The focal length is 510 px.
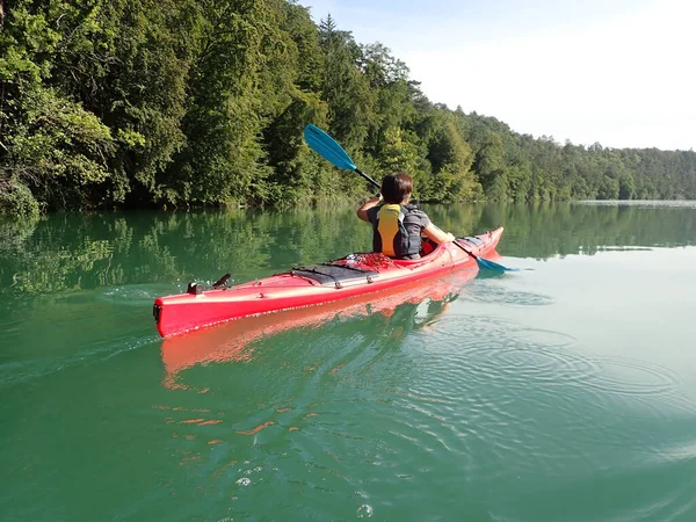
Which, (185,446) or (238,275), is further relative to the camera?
(238,275)

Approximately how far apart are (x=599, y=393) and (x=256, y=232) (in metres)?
10.8

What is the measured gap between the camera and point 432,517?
204 cm

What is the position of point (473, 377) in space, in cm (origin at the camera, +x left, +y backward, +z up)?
(-87, -350, -80)

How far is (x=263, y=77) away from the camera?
74.9 feet

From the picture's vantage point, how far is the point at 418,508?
6.86 ft

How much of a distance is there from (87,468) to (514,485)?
1.91 meters

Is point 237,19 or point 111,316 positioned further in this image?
point 237,19

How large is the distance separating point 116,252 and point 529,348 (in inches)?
290

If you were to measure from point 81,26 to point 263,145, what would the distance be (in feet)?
41.6

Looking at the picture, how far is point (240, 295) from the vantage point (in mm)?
4641

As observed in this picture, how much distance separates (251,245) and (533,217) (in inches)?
739

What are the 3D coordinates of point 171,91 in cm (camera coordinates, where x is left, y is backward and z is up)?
(597, -1717, 574)

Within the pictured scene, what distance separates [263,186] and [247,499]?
76.9 feet

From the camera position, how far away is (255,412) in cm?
290

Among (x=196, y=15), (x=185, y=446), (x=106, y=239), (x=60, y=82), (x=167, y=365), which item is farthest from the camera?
(x=196, y=15)

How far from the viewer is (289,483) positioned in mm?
2227

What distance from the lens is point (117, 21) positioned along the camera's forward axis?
1535 centimetres

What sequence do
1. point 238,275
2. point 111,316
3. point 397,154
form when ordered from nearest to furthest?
1. point 111,316
2. point 238,275
3. point 397,154

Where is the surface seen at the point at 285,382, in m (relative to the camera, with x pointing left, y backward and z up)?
(0.41, -3.37, -0.80)

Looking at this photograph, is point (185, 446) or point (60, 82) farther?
point (60, 82)

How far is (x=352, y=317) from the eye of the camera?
5.14m

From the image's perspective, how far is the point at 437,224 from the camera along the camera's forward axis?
742 inches
